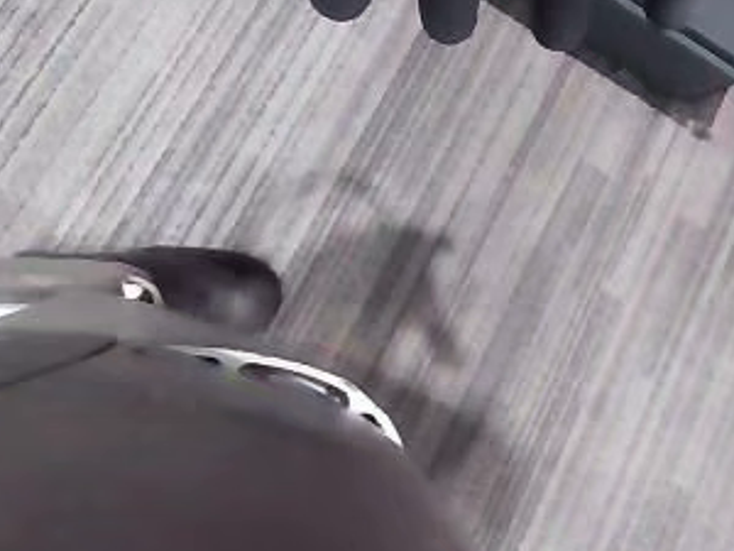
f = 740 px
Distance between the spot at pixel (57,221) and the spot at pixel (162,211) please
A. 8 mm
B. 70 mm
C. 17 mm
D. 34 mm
B. 70 mm
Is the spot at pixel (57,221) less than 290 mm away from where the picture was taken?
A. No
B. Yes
A. No
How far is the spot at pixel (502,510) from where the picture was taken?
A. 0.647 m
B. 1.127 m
A. 0.647 m
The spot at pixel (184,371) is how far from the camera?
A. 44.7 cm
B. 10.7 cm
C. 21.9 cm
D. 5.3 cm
C. 21.9 cm
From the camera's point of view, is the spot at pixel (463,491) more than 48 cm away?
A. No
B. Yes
B. Yes
